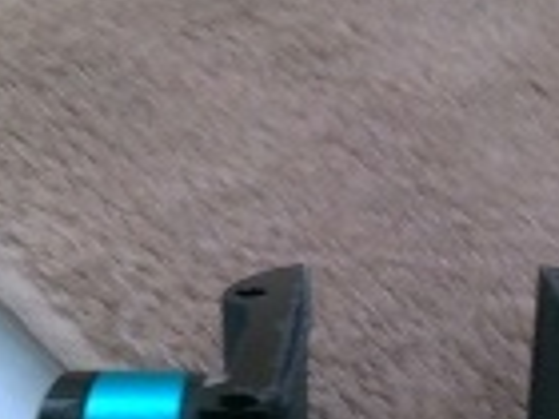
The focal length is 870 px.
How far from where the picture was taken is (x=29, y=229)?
0.13m

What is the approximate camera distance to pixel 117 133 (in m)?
0.14

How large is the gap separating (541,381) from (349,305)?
0.090 feet

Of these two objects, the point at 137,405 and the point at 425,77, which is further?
the point at 425,77

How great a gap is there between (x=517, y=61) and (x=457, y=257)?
0.170 feet

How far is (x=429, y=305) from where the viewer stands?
11.1 centimetres

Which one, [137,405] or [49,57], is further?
[49,57]

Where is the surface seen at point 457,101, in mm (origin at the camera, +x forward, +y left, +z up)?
(144, -30, 18)

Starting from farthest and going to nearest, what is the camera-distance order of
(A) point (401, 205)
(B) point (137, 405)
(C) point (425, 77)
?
(C) point (425, 77), (A) point (401, 205), (B) point (137, 405)

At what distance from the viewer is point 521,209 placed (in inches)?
4.95

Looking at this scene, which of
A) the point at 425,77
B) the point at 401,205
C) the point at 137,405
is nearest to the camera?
the point at 137,405

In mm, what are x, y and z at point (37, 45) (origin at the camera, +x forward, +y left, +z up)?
(157, 41, 28)

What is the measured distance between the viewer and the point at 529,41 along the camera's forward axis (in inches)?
6.25

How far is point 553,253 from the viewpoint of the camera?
11.9 centimetres

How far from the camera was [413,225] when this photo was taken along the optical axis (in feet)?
0.40

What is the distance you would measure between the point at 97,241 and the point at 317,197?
32 mm

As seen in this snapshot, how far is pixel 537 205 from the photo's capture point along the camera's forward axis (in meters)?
0.13

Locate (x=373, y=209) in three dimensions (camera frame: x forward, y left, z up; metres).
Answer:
(0.124, -0.014, 0.000)

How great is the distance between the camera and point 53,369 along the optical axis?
119 millimetres

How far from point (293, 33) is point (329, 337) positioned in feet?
0.22

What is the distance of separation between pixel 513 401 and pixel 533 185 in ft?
0.13

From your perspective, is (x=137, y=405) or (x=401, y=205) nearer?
(x=137, y=405)

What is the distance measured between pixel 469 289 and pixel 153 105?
64mm
